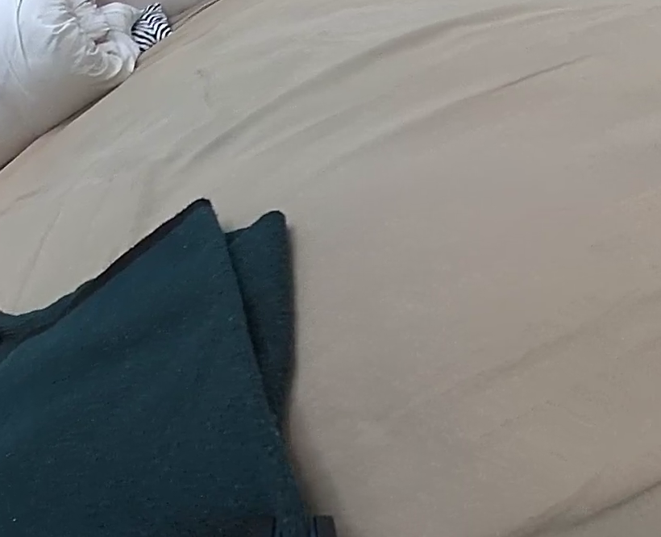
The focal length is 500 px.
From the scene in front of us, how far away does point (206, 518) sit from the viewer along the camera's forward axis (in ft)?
0.407

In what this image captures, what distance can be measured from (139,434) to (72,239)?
28.9 cm

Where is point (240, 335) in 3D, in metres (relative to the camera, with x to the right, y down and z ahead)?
(-0.034, 0.024, 0.181)

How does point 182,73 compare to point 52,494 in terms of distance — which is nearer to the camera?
point 52,494

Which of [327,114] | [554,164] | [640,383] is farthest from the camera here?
[327,114]

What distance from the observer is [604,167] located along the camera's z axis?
19.2 cm

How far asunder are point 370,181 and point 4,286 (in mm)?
366

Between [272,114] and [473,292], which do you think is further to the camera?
[272,114]

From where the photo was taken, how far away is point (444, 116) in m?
0.270

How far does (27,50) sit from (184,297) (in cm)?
96.3

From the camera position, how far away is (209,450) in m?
0.144

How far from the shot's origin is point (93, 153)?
1.931 ft

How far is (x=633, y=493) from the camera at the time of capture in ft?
0.317

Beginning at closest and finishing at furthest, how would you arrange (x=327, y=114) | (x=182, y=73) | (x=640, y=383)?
(x=640, y=383)
(x=327, y=114)
(x=182, y=73)

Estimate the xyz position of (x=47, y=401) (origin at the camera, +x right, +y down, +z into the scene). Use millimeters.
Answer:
(-135, 57, 200)

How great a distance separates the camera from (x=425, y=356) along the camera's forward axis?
153 mm

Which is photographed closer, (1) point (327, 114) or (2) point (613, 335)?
(2) point (613, 335)

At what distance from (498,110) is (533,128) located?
0.030 meters

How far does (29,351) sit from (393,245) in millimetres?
206

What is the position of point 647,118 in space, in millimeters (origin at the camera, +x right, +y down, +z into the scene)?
(161, -89, 210)

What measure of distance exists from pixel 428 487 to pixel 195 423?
0.081m

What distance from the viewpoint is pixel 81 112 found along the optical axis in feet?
3.121

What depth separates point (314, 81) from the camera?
1.327 ft
